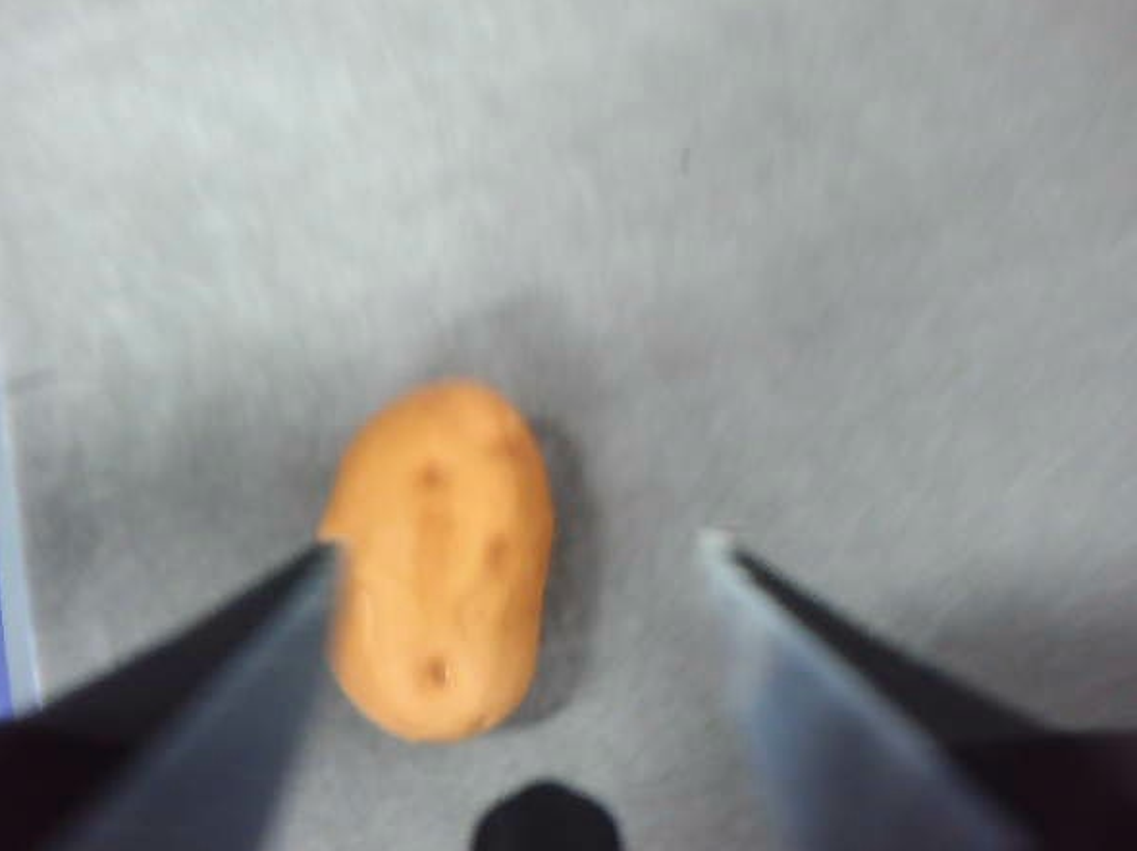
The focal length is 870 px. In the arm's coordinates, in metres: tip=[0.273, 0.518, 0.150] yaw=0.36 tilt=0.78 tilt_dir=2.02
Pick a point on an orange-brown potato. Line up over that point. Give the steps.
Orange-brown potato: at (440, 559)
Going straight down, the gripper lands at: (567, 652)
Gap right in the picture ≈ -0.028 m
Gap up in the picture ≈ 0.016 m
Picture right, in the arm's axes = (cos(yaw), sin(yaw)) = (cos(0.36), sin(0.36)) = (0.936, 0.352)
Picture up, in the arm's axes = (-sin(yaw), cos(yaw)) = (-0.352, 0.936)
Move = gap right · picture right + gap up · picture up = -0.028 · (0.936, 0.352) + 0.016 · (-0.352, 0.936) = (-0.032, 0.005) m
New position = tip + move = (0.273, 0.518) + (-0.032, 0.005) = (0.241, 0.523) m
Distance to move = √((-0.032)² + 0.005²) = 0.032 m
Lined up to begin with (within 0.02 m)? 0.032 ≥ 0.02, so no
